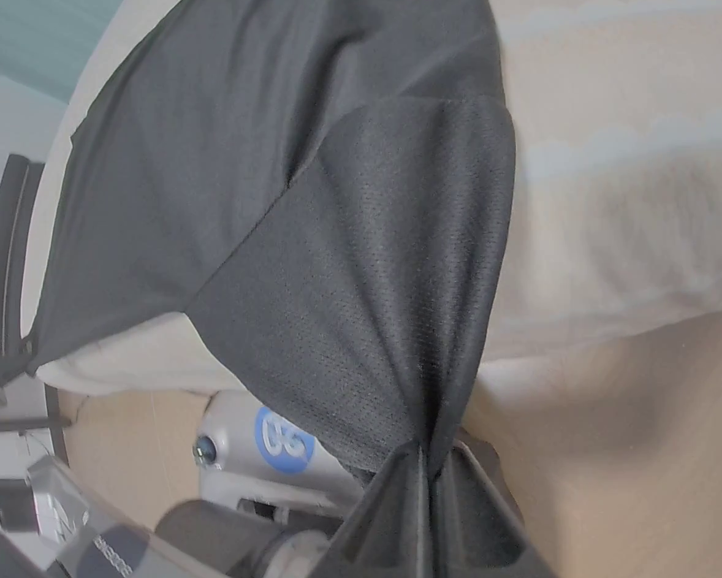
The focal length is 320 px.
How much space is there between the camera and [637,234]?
3.64 inches

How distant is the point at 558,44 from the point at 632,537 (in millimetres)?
666

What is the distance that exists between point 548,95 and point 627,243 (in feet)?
0.231

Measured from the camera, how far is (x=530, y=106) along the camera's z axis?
0.108m

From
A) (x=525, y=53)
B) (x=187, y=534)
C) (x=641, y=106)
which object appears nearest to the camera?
(x=641, y=106)

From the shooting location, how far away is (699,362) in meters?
0.316

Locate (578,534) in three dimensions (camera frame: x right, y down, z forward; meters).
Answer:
(0.336, 0.414, 0.366)

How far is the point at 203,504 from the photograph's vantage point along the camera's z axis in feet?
1.030

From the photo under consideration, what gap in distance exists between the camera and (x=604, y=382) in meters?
0.379

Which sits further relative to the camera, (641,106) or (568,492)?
(568,492)

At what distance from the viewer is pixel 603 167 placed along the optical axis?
9.4 cm

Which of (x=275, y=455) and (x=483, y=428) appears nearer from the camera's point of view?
(x=275, y=455)

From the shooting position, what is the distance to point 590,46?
9.5cm

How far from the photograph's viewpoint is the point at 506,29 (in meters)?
0.115

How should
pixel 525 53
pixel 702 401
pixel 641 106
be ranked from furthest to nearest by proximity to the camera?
pixel 702 401 > pixel 525 53 > pixel 641 106

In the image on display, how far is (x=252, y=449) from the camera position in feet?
1.237

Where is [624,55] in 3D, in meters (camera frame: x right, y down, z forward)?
(0.111, -0.104, 0.088)

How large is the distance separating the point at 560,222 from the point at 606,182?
2.5 centimetres

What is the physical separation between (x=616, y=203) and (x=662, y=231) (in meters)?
0.024

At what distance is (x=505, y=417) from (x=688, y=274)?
1.383 ft

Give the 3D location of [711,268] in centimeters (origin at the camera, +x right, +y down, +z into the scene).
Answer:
(15.0, -0.8, 8.6)

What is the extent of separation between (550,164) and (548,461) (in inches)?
19.38
